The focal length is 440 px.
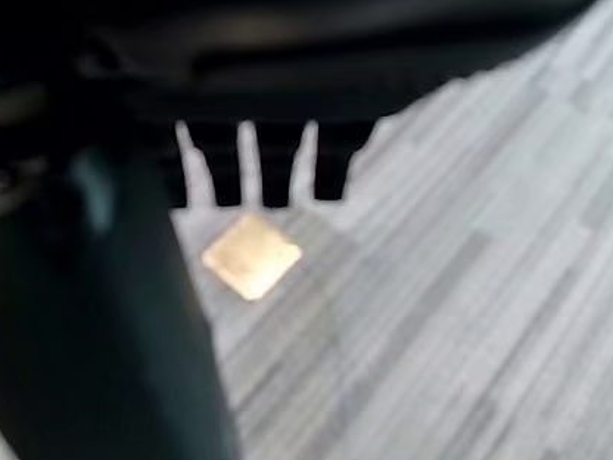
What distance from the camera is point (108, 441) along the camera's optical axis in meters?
0.079

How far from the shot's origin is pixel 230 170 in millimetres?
124

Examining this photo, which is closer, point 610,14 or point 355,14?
point 355,14

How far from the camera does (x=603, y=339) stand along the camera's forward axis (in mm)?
655

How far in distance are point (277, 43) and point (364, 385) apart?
0.620 metres

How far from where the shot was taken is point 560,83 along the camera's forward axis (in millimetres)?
896

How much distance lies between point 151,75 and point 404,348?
639 millimetres

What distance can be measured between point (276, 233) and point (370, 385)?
0.275m

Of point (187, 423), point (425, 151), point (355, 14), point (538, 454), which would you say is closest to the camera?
point (355, 14)

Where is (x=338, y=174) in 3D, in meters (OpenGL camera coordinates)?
(0.009, 0.016, -0.125)

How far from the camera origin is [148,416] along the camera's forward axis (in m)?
0.081

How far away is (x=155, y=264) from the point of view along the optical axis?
0.075 meters

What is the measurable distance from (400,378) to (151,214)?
610 mm

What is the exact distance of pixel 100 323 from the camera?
6.8cm

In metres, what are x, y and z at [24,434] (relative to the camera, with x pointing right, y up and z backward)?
(-0.048, -0.035, -0.074)

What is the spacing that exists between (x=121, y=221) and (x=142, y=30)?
29 mm

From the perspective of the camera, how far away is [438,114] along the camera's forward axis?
0.867m

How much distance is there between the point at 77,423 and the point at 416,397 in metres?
0.601

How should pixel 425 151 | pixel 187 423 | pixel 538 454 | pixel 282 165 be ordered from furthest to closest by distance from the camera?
1. pixel 425 151
2. pixel 538 454
3. pixel 282 165
4. pixel 187 423

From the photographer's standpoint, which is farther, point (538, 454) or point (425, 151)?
point (425, 151)

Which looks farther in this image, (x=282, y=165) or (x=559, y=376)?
(x=559, y=376)

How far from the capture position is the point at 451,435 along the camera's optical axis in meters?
0.591

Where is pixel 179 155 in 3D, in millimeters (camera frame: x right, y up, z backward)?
(-28, 16, -94)
